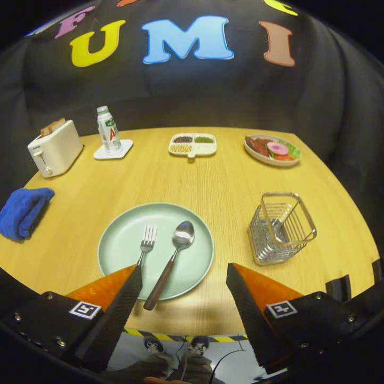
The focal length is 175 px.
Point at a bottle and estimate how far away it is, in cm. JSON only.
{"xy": [108, 131], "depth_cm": 49.7}
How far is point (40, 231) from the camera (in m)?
0.331
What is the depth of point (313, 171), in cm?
42.8
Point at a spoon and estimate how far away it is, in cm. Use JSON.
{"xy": [174, 255], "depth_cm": 27.2}
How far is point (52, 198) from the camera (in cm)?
42.4
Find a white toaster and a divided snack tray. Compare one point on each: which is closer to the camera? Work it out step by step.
White toaster: pixel (56, 148), depth ~ 44.6 cm
Divided snack tray: pixel (192, 144), depth ~ 54.5 cm
Compare the depths: 44.6 < 54.5
Answer: white toaster
